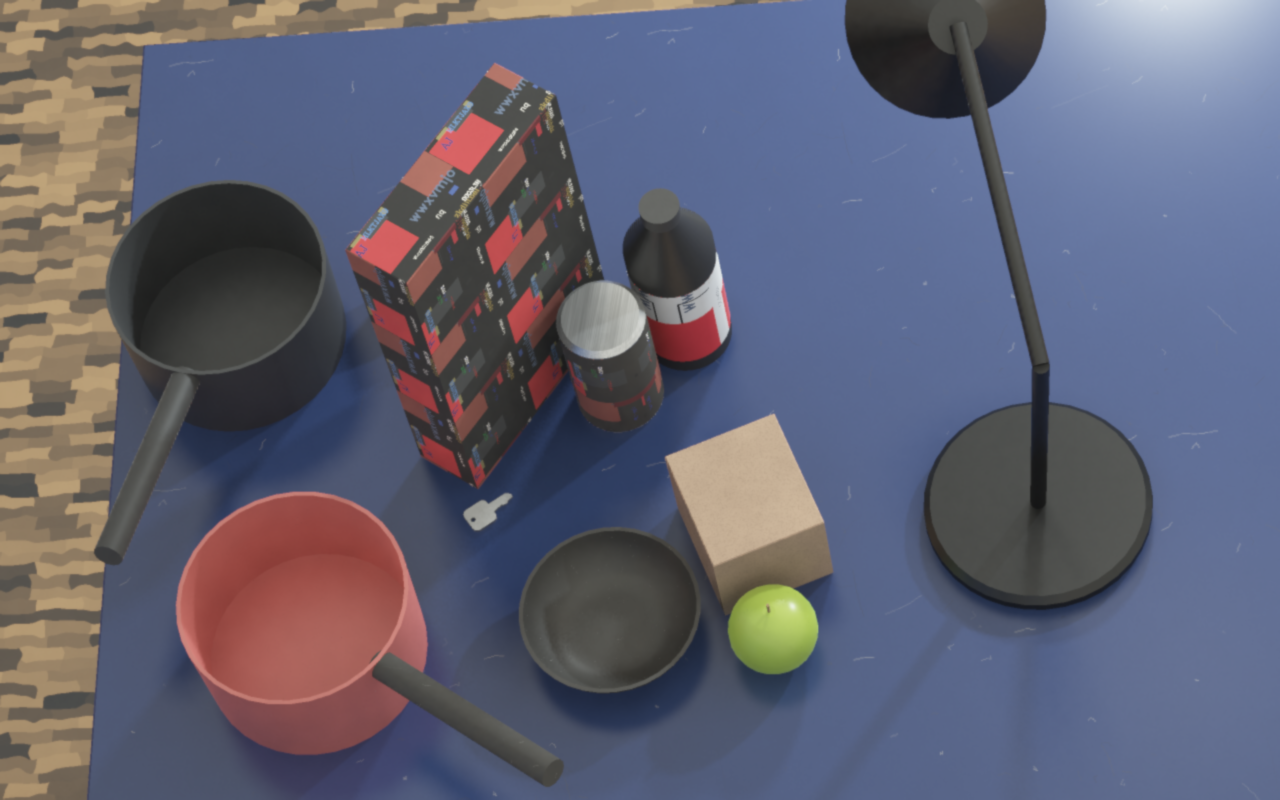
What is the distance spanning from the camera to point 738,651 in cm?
291.4

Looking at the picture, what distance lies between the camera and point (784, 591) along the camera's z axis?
2913 millimetres

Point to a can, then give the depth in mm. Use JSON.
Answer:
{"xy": [610, 356], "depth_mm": 2950}

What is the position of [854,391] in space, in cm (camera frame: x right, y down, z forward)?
(16.1, -0.6, 304.6)

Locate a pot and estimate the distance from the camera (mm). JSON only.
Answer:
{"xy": [320, 632], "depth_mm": 3000}

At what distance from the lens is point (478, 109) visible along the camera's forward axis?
2840mm

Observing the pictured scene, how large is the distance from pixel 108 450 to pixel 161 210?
796 millimetres

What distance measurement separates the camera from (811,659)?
294.4 cm

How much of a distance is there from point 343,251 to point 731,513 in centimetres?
43.3

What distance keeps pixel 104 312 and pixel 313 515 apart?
100.9cm

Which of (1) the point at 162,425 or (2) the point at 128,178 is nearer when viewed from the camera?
(1) the point at 162,425

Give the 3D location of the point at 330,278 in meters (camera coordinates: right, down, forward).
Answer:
(-0.234, -0.092, 3.064)

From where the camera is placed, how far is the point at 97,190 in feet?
13.132

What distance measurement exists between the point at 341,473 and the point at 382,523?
143 millimetres

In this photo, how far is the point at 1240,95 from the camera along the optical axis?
3129 mm

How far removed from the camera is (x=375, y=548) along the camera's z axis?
2989 millimetres

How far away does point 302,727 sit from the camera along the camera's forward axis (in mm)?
2912

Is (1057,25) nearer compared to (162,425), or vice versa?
(162,425)
